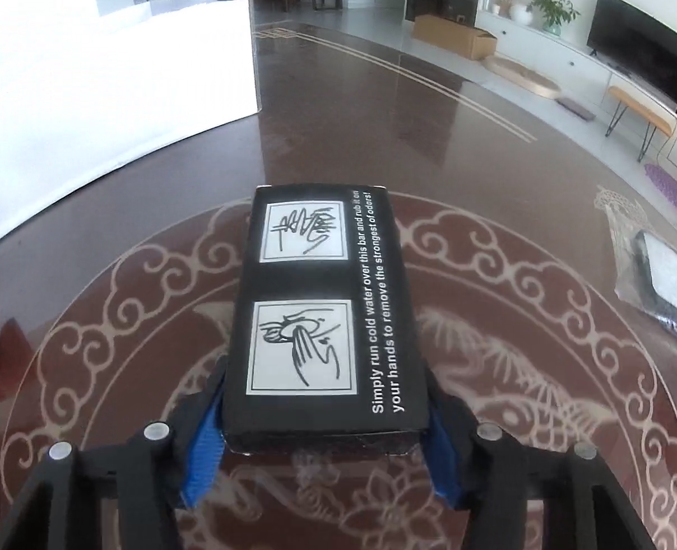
closest between the spot at (x=333, y=110) and the black box near (x=321, y=304): The black box near (x=321, y=304).
the fish medallion near (x=510, y=395) depth estimate: 12.3 centimeters.
the spot at (x=322, y=506) distance from viewpoint: 9.6 centimeters.
